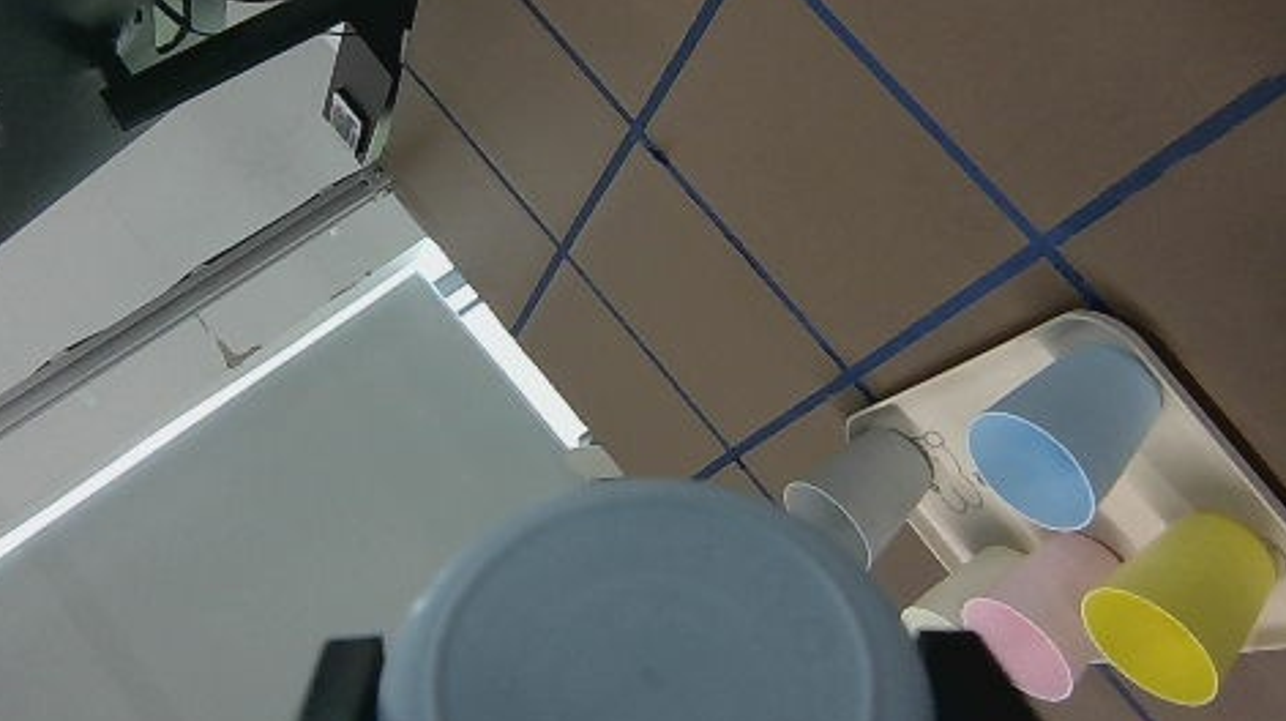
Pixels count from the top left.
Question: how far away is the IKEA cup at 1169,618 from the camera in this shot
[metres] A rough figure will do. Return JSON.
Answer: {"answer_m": 0.64}

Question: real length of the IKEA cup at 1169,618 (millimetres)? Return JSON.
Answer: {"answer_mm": 100}

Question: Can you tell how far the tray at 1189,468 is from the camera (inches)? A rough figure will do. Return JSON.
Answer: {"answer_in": 27}

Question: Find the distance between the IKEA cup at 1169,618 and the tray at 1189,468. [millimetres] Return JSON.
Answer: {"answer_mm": 91}

